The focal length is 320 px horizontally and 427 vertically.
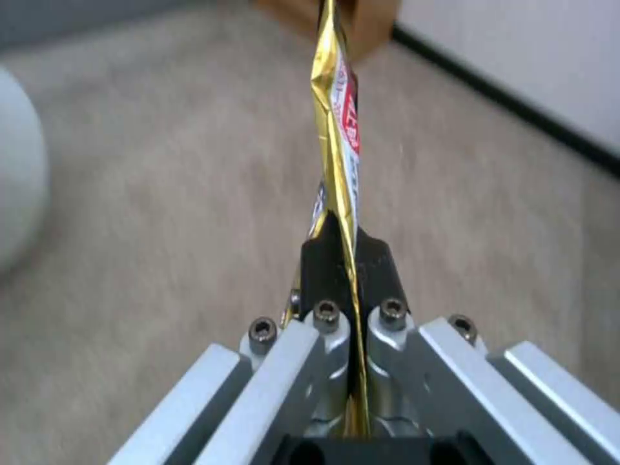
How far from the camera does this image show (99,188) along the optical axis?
0.520 meters

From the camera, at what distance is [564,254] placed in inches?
27.37

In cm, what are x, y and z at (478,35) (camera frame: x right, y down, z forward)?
(52.9, -46.7, 97.9)

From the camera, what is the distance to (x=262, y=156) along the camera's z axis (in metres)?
0.664

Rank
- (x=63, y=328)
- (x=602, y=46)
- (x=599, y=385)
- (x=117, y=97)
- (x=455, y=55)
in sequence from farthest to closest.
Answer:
(x=455, y=55)
(x=602, y=46)
(x=117, y=97)
(x=599, y=385)
(x=63, y=328)

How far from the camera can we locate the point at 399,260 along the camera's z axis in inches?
22.86

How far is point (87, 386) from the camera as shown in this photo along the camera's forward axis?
35.7cm

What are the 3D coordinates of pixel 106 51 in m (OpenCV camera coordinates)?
(-0.492, -0.329, 0.752)

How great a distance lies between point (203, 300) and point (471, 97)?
101.7 cm

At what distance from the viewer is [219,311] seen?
446 mm

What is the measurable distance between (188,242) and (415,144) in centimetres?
60.0

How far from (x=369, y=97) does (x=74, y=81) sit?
72.0 centimetres

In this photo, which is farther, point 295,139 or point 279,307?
point 295,139

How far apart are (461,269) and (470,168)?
0.307 meters

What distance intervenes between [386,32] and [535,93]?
480 mm

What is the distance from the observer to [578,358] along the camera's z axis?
540mm

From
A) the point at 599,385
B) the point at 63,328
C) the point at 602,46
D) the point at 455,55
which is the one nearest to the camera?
the point at 63,328

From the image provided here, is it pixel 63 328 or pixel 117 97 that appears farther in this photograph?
pixel 117 97

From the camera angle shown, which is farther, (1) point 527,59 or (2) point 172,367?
(1) point 527,59

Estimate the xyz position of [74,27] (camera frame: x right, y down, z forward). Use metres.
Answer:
(-0.522, -0.343, 0.691)

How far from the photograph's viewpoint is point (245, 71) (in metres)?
0.848

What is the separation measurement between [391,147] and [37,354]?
0.727 metres

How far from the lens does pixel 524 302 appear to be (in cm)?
58.8
